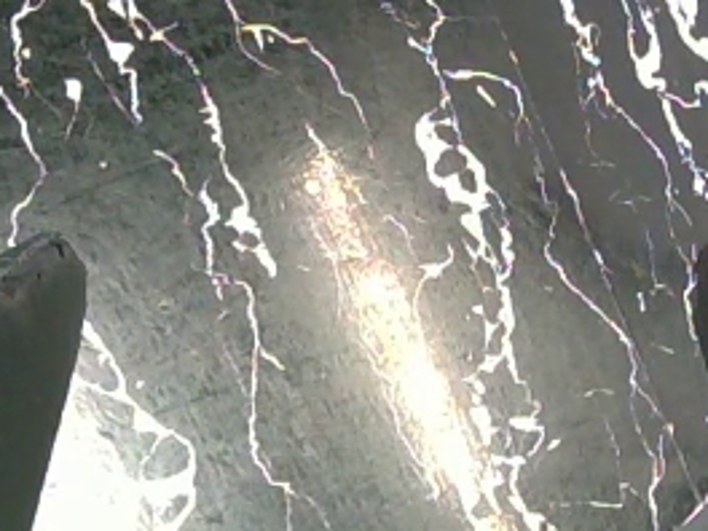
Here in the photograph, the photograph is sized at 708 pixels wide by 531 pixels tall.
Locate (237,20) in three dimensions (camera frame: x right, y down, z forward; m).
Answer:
(-0.042, -0.088, 0.370)

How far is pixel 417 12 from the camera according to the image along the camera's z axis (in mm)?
410

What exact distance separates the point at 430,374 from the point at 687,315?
0.141m

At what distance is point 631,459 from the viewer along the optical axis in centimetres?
44.0

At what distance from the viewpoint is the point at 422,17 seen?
41.1cm

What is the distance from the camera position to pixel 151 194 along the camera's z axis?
34.8cm

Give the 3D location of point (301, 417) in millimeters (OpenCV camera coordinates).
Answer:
(-17, 51, 367)

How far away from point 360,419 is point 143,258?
0.316 ft

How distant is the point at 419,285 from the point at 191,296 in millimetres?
90

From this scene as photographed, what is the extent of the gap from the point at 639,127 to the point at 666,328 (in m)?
0.090

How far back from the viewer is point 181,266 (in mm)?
351

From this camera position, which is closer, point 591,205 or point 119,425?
point 119,425

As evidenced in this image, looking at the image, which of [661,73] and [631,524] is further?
[661,73]

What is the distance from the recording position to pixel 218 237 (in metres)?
0.358

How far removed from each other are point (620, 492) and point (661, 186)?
0.135 metres

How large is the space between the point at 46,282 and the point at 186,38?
0.240 m

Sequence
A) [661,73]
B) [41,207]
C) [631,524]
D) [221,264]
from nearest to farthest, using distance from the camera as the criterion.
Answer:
[41,207] → [221,264] → [631,524] → [661,73]

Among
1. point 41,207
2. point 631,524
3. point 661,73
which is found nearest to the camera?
point 41,207

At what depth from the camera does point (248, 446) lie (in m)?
0.357

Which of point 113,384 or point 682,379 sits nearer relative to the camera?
point 113,384

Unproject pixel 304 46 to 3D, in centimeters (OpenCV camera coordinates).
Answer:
(-1.8, -8.1, 38.2)

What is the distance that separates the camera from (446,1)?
41.8 centimetres

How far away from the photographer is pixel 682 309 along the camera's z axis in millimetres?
466
